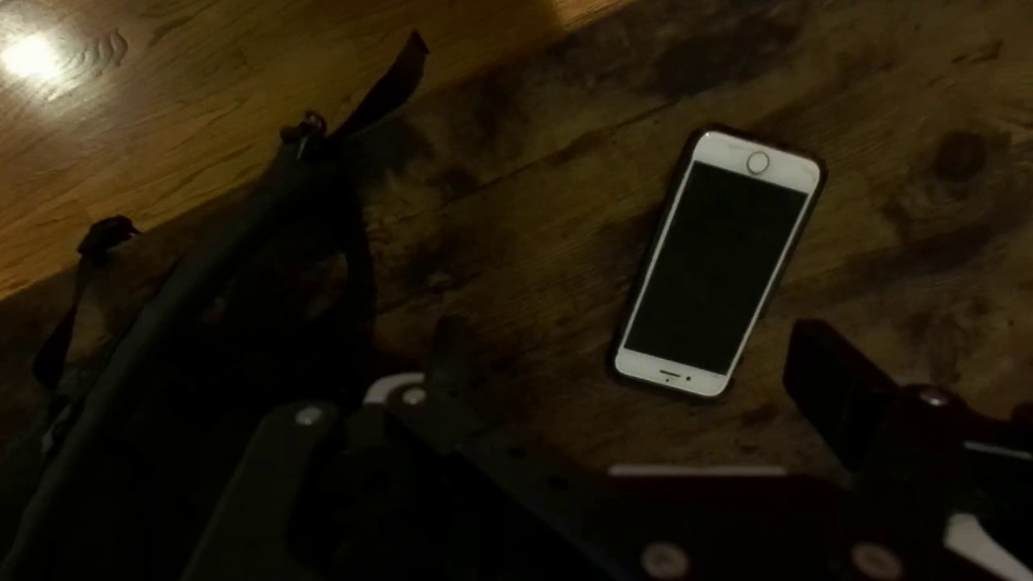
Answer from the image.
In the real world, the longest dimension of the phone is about 5 inches.
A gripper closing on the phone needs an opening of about 3 inches.
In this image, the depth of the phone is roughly 11 inches.
